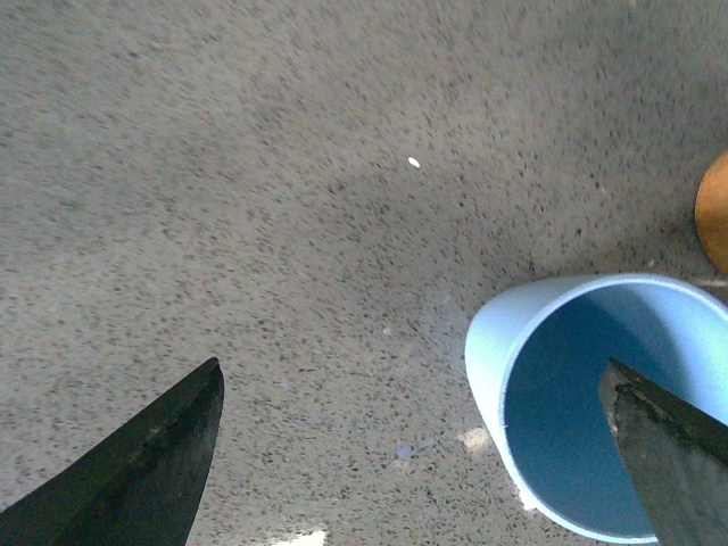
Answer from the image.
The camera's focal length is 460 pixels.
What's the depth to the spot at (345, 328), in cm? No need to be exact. 23 centimetres
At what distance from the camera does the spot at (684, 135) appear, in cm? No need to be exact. 23 centimetres
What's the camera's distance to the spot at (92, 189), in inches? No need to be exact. 9 inches
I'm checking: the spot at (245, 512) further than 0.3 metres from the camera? no
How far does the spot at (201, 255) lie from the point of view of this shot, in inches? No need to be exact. 9 inches
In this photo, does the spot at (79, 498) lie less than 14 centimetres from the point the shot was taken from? yes
